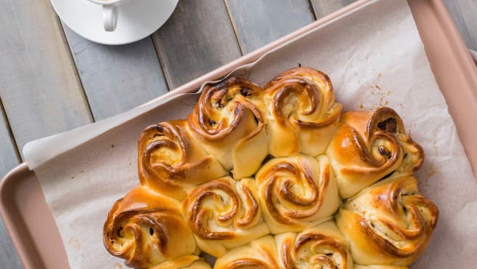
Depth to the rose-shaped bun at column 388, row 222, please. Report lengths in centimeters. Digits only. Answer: 85.2
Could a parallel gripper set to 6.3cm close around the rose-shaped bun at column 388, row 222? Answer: No.
